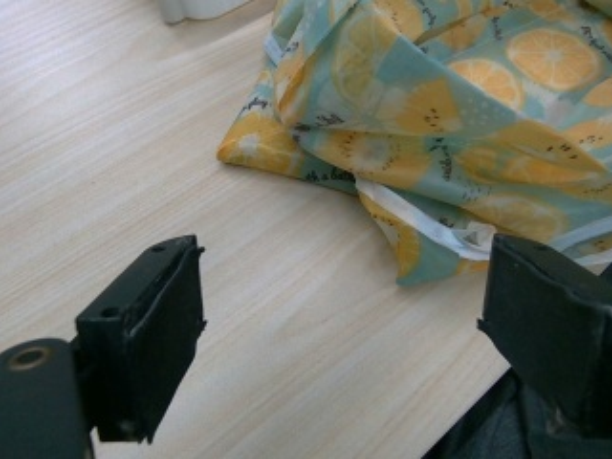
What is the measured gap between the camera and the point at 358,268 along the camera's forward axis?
0.178m

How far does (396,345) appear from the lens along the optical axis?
16.2cm

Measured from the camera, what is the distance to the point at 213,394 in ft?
0.503

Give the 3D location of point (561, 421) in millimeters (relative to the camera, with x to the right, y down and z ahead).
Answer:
(45, 34, 72)

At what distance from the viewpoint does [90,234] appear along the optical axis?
0.184 m

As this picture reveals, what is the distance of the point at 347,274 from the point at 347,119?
0.065 meters

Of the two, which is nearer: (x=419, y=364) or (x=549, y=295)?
(x=549, y=295)

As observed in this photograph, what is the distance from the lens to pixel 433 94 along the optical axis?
0.407ft

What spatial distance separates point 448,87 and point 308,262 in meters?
0.090

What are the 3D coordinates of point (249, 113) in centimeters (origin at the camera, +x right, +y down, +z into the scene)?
(-2.7, -5.7, 20.3)

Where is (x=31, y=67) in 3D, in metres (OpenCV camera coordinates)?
(-0.156, -0.092, 0.236)

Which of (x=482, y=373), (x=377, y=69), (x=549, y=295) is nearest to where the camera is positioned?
(x=549, y=295)

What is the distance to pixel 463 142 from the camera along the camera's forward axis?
14.3cm

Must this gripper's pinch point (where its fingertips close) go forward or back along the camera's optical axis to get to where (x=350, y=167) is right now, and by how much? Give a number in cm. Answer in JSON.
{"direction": "forward", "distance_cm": 5.1}

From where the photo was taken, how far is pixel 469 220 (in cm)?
16.7

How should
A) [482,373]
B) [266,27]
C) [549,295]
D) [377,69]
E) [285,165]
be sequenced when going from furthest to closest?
[266,27] → [285,165] → [482,373] → [377,69] → [549,295]

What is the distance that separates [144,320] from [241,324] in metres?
0.097

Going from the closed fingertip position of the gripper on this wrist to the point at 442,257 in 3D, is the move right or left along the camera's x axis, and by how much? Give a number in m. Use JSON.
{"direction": "right", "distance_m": 0.040}

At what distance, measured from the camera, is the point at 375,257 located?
180mm

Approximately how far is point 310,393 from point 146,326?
9.7cm

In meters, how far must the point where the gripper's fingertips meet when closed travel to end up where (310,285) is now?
0.063

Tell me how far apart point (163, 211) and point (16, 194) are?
7.1 cm

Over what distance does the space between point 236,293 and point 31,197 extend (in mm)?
109

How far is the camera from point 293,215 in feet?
0.625

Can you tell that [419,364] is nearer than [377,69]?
No

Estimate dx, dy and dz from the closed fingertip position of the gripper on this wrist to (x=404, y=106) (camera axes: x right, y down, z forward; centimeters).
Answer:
(2.0, -4.6, 1.7)
